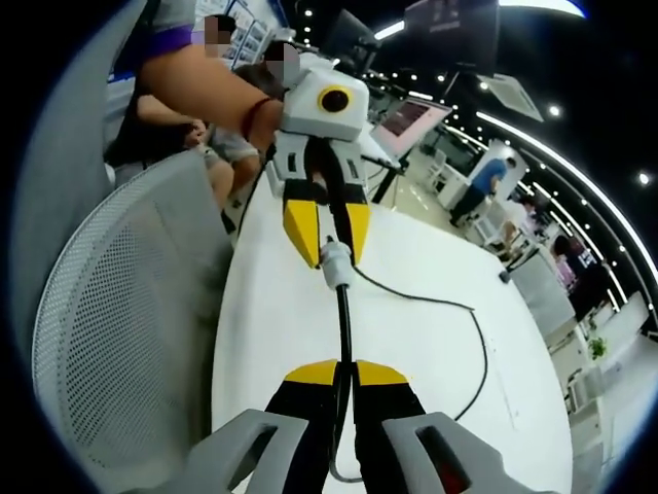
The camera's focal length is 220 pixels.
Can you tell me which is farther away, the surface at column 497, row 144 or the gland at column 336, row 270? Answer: The surface at column 497, row 144
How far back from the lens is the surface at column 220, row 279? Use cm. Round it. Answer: 30 centimeters
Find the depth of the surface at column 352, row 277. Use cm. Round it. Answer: 13 centimeters
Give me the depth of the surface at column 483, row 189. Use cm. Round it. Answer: 288 centimeters
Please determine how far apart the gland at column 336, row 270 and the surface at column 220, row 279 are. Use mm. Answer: 246 millimeters
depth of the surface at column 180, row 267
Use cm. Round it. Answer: 21 centimeters
